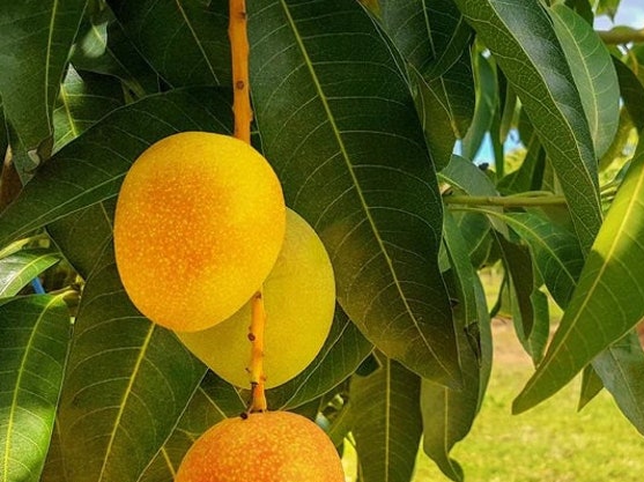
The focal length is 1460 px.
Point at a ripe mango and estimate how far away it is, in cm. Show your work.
Pixel: (198, 229)
Edge pixels: (170, 328), (221, 134)
Apparent span = √((221 − 170)² + (328 − 134)²) = 201 px
Real span ≈ 8.7 cm
Distance = focal length × real span ÷ apparent span = 1460 × 8.7 ÷ 201 = 63.2 cm
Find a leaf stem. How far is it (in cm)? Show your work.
Pixel: (508, 200)
Edge pixels: (443, 200), (567, 202)
Apparent span = √((567 − 443)² + (202 − 200)²) = 124 px
Real span ≈ 8.8 cm
Distance = focal length × real span ÷ apparent span = 1460 × 8.8 ÷ 124 = 103.6 cm
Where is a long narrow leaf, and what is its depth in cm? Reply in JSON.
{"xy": [118, 392], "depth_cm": 84.6}
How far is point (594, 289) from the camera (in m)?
0.64
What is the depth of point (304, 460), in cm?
65.0
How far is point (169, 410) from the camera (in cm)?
84.0
